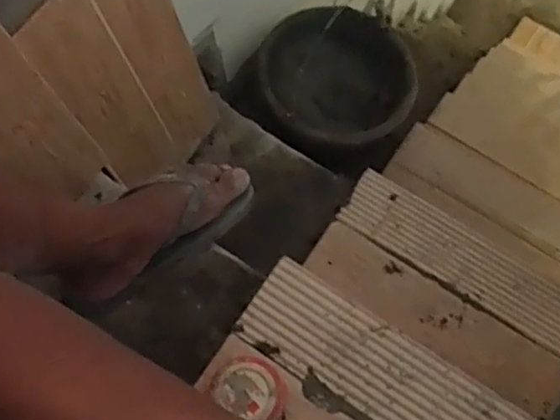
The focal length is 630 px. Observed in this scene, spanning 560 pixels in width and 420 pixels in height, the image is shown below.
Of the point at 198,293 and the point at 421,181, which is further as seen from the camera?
the point at 421,181

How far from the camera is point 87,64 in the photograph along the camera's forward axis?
74.0 cm

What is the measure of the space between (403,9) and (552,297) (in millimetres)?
1692

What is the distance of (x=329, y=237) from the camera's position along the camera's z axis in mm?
932

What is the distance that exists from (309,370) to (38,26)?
45.9 cm

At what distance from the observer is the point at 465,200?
46.97 inches

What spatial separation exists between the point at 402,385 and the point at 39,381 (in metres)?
0.43

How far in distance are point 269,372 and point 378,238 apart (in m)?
0.38

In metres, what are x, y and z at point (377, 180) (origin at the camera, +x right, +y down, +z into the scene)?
(0.150, -0.046, 0.967)

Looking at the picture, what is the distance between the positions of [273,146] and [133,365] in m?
0.74

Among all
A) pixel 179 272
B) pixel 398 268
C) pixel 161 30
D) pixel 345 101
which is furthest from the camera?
pixel 345 101

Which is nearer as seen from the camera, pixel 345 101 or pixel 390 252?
pixel 390 252

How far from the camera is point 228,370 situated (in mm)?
608

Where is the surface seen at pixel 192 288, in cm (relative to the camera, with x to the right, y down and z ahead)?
(-10.3, 9.2, 74.1)

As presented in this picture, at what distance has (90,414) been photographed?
12.89 inches

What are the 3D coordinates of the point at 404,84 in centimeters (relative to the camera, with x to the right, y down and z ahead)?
(22.7, -23.0, 114.4)

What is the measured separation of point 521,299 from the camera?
3.024 feet

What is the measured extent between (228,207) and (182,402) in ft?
1.33

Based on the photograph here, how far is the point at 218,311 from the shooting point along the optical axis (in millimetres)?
741

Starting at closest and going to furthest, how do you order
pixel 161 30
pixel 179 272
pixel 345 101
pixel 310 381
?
pixel 310 381, pixel 179 272, pixel 161 30, pixel 345 101

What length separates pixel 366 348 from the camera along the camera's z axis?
0.66m

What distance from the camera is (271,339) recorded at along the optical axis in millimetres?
666

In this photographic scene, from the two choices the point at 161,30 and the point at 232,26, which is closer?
the point at 161,30
